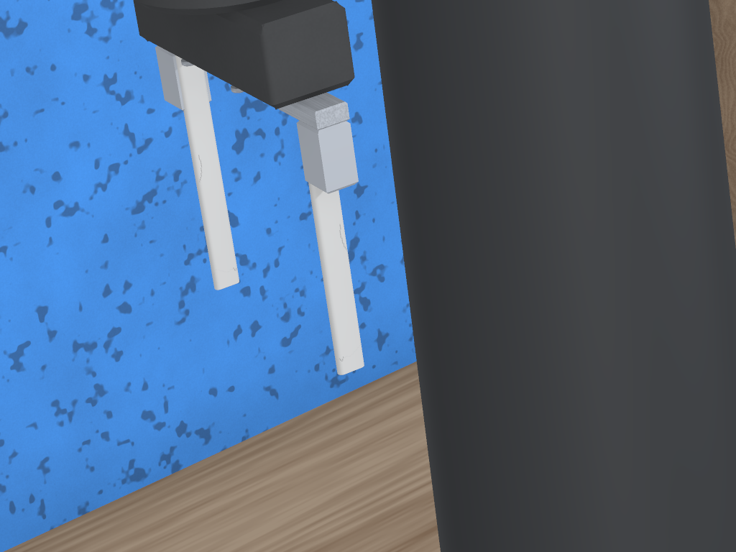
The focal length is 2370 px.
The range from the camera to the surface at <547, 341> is 33.1 centimeters.
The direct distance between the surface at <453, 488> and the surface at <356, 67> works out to 72.4 centimeters.
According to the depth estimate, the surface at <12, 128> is 94.0 centimeters from the camera.
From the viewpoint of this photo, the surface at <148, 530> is 99.5 centimeters away.
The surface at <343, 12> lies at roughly 69.9 centimeters from the camera.
